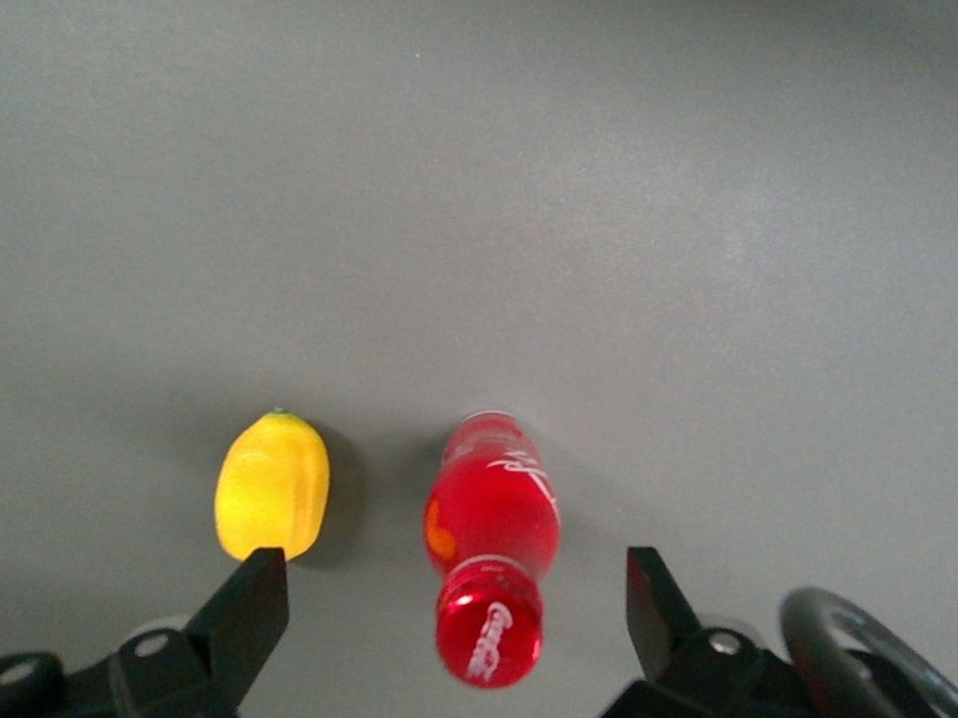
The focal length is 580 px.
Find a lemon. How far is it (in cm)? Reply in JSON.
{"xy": [273, 486], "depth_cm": 27.4}
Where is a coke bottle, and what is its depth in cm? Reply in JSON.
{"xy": [493, 543], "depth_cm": 16.0}
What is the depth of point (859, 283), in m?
0.311
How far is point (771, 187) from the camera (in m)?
0.306
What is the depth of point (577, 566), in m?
0.321
